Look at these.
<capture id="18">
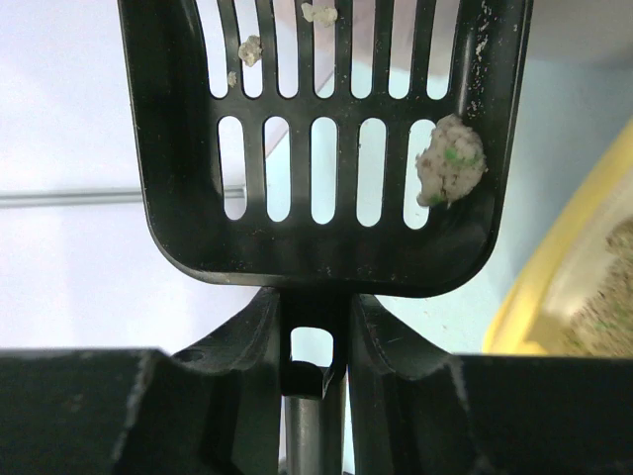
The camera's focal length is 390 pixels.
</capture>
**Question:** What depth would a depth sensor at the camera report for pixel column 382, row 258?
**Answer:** Approx. 126 millimeters.

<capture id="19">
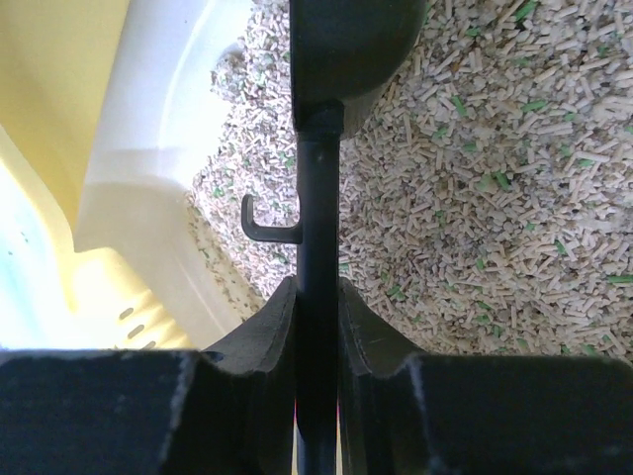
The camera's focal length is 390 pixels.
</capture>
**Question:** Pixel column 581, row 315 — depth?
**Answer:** Approx. 150 millimeters.

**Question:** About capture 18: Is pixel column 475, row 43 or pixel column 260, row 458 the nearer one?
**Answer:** Pixel column 260, row 458.

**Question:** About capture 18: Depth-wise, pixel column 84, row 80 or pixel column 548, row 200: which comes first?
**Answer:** Pixel column 548, row 200.

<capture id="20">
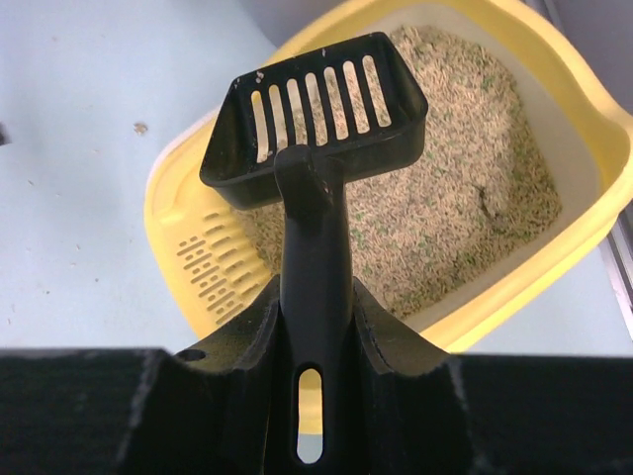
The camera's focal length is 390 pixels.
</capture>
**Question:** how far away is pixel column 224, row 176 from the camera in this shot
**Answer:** Approx. 181 millimeters.

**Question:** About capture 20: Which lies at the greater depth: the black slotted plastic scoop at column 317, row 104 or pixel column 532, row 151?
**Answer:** Pixel column 532, row 151.

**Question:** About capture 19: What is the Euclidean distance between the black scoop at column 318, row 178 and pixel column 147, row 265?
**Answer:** Approx. 206 millimeters.

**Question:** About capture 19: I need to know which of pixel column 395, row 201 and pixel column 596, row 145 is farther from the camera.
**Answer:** Pixel column 395, row 201.

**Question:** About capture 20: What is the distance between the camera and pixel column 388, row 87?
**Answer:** Approx. 193 millimeters.

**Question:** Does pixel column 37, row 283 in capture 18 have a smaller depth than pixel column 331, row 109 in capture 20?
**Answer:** No.

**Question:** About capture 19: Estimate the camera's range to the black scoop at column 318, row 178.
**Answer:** Approx. 110 millimeters.

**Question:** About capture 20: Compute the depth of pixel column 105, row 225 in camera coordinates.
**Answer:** Approx. 434 millimeters.

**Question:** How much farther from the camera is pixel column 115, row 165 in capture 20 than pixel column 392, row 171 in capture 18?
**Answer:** 321 millimeters.

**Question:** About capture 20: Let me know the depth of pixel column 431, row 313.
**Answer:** Approx. 352 millimeters.

